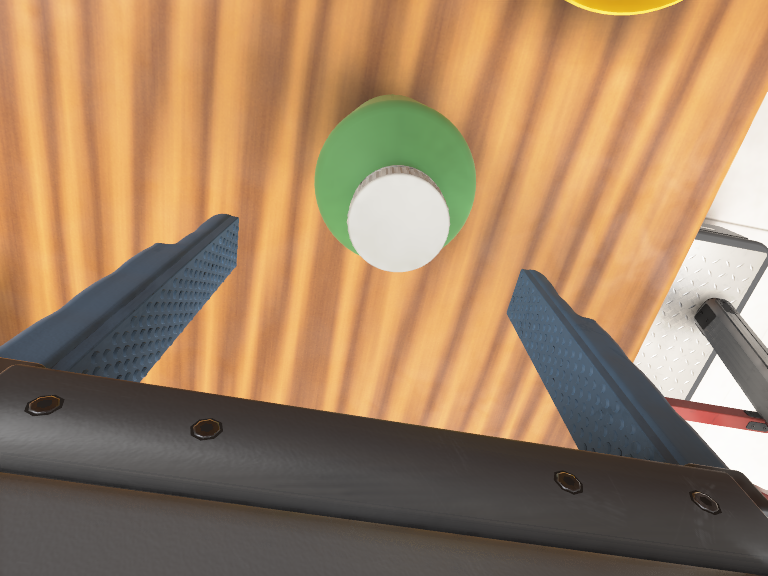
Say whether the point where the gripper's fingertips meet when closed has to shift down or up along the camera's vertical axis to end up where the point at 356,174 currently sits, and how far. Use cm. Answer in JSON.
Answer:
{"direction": "up", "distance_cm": 4.3}

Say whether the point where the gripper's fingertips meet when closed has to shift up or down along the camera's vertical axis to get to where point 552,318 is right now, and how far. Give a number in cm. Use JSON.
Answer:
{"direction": "down", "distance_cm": 2.1}

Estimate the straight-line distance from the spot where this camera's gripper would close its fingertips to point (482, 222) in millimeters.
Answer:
217

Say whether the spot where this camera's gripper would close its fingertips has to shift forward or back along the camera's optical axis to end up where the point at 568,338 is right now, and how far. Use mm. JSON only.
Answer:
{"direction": "back", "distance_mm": 56}

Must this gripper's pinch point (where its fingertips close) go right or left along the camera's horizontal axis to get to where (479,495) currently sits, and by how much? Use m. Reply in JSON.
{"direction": "right", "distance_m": 0.017}

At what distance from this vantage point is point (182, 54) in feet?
1.134

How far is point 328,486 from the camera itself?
0.064 meters

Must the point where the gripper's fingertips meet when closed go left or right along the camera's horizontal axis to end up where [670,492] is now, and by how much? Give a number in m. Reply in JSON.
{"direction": "right", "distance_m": 0.051}

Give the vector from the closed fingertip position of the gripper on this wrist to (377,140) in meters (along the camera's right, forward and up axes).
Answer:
(-0.001, -0.001, 0.058)

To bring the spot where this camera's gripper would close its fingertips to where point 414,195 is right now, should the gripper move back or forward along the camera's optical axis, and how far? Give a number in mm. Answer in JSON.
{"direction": "back", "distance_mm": 39}

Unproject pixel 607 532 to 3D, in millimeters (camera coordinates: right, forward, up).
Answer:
(33, 66, -36)

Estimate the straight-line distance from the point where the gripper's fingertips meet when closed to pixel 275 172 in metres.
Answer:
0.215

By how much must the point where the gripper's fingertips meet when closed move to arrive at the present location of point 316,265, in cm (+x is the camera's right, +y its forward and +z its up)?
(-6.0, 20.9, 1.1)

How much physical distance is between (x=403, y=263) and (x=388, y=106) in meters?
0.085

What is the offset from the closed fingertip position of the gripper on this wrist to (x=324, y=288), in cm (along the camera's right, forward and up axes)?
(-5.4, 21.8, -1.0)

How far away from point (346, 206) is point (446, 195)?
0.157ft

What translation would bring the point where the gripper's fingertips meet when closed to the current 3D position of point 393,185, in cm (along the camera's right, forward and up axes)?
(0.6, -4.1, 2.8)

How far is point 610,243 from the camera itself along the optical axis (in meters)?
0.407

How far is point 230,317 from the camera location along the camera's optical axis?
1.442ft
